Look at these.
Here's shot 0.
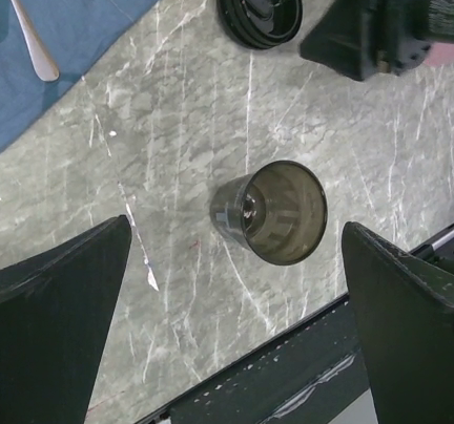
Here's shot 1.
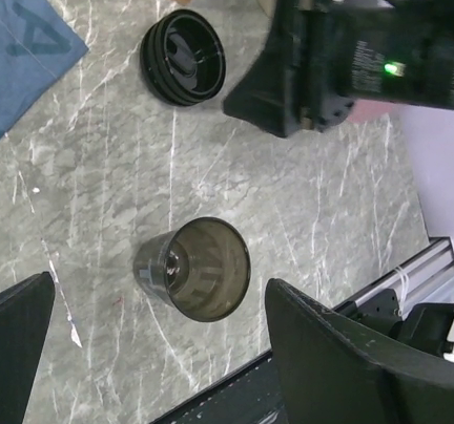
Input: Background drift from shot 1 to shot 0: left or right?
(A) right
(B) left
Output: (A) right
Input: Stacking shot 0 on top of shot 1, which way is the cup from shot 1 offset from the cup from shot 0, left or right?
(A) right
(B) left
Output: (B) left
